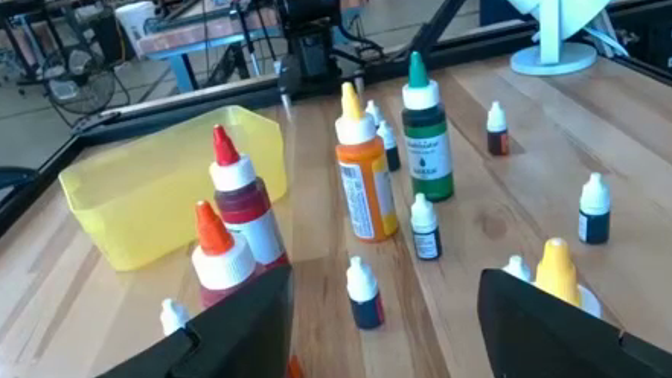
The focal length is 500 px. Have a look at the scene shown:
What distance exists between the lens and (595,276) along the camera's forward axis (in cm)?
30.0

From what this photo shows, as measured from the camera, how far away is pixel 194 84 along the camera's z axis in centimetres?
189.7

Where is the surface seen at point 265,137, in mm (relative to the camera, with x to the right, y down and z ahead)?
(-64, -46, 459)

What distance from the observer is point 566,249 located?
0.150m

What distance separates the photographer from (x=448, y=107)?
58.8cm

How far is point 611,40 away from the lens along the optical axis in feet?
2.058

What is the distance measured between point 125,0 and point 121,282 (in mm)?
4419

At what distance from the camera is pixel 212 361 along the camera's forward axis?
0.062 m

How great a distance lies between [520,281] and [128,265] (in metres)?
0.404

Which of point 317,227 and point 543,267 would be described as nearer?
point 543,267

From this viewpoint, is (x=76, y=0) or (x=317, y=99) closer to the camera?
(x=317, y=99)

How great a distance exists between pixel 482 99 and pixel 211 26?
5.117 feet

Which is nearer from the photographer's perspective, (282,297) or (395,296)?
(282,297)

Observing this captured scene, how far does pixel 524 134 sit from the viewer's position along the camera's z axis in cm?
48.7

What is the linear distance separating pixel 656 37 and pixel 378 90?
43.5 cm

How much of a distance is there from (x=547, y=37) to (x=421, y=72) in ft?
1.055

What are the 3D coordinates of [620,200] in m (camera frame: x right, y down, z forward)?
(0.214, 0.009, 0.361)

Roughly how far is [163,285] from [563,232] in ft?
1.003

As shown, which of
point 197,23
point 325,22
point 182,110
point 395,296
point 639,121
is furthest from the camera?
point 197,23

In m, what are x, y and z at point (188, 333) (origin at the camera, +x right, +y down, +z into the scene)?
(-0.021, 0.021, 0.071)

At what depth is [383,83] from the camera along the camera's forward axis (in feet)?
2.366

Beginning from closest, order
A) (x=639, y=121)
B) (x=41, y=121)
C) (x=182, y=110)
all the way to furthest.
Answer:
(x=639, y=121), (x=182, y=110), (x=41, y=121)

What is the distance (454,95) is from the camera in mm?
619
